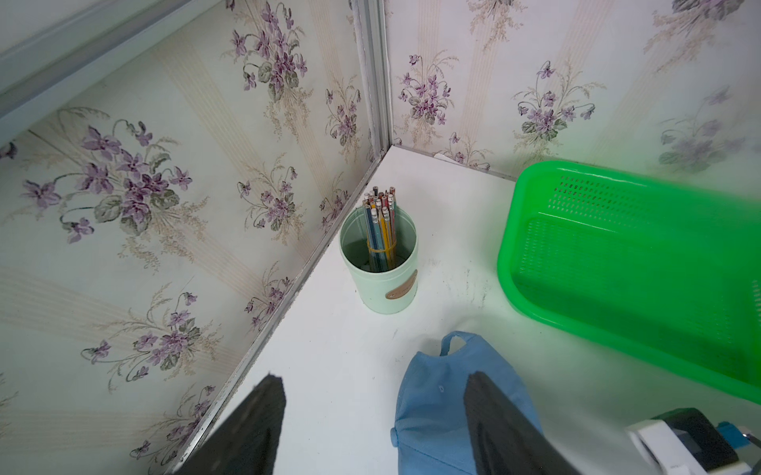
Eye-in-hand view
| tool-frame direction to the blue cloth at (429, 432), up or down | down |
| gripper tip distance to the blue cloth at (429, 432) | 29.0cm |
